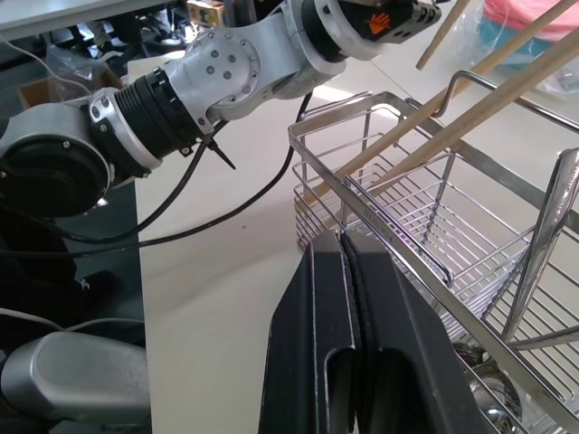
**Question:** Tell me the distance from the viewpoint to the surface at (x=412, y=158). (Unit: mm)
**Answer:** 217mm

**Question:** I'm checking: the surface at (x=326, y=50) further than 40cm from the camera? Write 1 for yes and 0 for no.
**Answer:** 0

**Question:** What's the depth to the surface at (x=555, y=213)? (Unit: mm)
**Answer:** 160mm

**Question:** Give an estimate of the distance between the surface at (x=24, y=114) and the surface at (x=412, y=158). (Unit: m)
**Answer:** 0.251m

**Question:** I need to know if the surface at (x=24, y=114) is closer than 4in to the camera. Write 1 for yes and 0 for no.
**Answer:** 0

